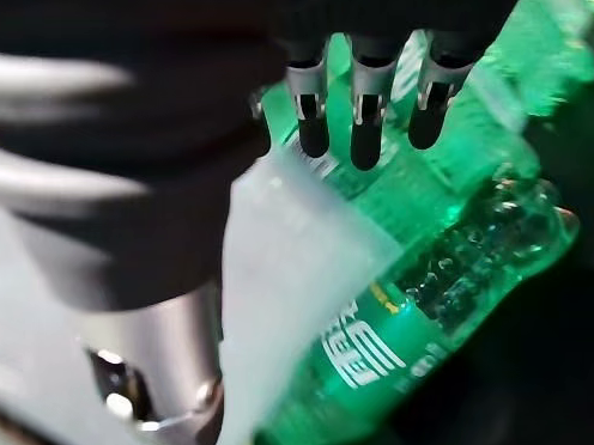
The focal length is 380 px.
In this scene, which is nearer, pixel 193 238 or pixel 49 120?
pixel 49 120

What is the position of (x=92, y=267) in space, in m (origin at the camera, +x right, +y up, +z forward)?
(-0.036, -0.008, 0.068)

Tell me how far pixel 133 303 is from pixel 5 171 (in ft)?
0.103

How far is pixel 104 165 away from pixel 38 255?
0.025 m

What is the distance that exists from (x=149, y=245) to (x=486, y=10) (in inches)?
3.01

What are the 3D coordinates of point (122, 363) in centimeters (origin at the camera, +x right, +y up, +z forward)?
(-3.8, -3.1, 8.3)

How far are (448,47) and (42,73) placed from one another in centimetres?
10.1

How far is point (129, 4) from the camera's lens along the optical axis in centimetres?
4.6

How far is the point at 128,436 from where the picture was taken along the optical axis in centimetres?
22.8

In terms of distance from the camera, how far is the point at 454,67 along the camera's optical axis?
0.399 feet

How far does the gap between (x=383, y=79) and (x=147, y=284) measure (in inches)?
4.42

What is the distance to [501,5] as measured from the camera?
7.2 centimetres

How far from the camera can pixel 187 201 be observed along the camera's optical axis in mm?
65

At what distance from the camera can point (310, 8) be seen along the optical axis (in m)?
0.065

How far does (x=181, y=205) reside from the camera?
0.065 m

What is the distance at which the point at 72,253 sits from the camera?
6.6 cm

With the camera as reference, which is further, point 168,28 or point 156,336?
point 156,336

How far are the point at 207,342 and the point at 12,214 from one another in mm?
46

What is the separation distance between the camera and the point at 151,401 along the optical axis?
0.088 metres

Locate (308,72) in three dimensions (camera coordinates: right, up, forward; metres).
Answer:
(0.004, 0.055, 0.142)

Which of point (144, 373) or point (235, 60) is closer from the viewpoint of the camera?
point (235, 60)
